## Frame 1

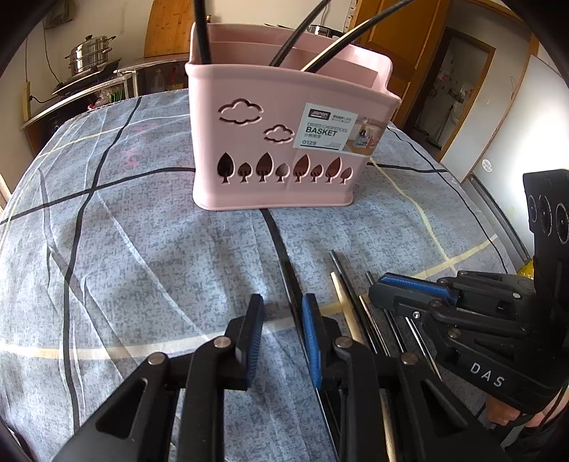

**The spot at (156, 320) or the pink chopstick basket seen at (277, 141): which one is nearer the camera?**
The spot at (156, 320)

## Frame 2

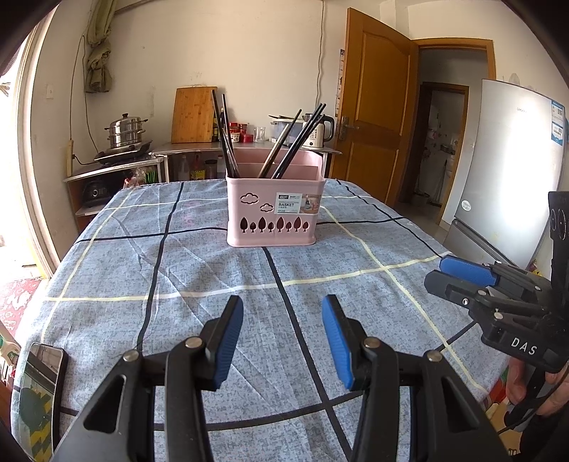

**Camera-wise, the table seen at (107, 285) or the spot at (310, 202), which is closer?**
The table seen at (107, 285)

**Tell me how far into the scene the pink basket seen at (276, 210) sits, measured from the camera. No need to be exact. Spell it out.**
Thirty-two centimetres

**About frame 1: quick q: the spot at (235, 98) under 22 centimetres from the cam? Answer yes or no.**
Yes

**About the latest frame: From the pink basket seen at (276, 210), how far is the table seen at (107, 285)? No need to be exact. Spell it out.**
Twenty-seven centimetres

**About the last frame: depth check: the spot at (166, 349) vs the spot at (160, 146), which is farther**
The spot at (160, 146)

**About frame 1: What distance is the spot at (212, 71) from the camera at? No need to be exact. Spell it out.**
Eight centimetres

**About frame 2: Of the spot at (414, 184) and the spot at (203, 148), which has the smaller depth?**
The spot at (203, 148)

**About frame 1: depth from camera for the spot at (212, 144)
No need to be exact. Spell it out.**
Twelve centimetres

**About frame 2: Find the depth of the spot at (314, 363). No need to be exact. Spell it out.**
Eighteen centimetres

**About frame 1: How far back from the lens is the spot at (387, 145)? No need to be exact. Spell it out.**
Thirty-one centimetres

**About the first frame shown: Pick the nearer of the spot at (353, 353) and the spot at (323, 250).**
The spot at (353, 353)

